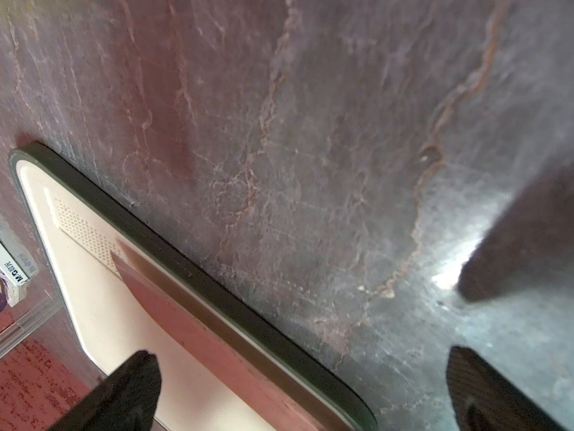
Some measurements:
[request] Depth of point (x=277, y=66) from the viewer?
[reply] 0.088 meters
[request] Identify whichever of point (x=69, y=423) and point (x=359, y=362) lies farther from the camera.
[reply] Point (x=359, y=362)
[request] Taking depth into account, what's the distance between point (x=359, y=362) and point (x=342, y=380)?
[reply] 0.025 meters
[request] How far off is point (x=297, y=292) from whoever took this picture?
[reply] 0.147 meters
